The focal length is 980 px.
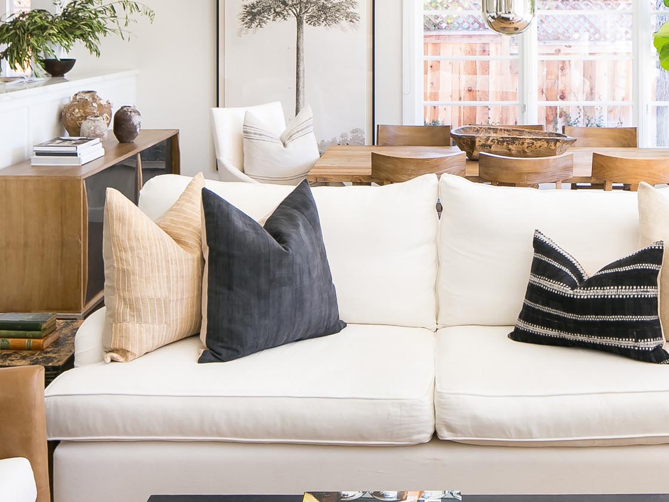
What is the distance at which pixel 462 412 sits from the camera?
2591 millimetres

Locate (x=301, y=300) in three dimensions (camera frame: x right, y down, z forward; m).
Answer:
(-0.09, 0.15, 2.94)

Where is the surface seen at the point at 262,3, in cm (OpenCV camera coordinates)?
(-53, -184, 728)

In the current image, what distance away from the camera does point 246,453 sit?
8.76 feet

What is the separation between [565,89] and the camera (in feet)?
23.8

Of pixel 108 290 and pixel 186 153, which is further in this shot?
pixel 186 153

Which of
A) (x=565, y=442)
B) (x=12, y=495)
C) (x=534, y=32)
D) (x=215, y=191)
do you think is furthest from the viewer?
(x=534, y=32)

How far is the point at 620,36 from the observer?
7136 millimetres

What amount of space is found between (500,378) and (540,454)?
230mm

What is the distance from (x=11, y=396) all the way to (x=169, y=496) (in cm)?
44

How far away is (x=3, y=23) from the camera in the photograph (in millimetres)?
6656

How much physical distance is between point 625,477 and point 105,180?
3.65 m

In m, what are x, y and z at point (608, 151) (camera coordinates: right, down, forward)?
(1.53, -0.55, 5.32)

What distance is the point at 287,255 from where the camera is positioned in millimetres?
2910

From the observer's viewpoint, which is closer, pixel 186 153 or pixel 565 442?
pixel 565 442

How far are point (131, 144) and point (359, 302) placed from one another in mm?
3308

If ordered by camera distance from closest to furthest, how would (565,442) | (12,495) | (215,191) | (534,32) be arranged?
(12,495) → (565,442) → (215,191) → (534,32)

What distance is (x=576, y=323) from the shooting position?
111 inches

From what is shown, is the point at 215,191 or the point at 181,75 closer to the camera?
the point at 215,191

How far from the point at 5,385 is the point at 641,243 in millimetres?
1851

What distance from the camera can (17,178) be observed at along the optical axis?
4.84 m

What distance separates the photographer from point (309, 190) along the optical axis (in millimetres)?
3160

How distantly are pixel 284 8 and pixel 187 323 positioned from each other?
4.73 m
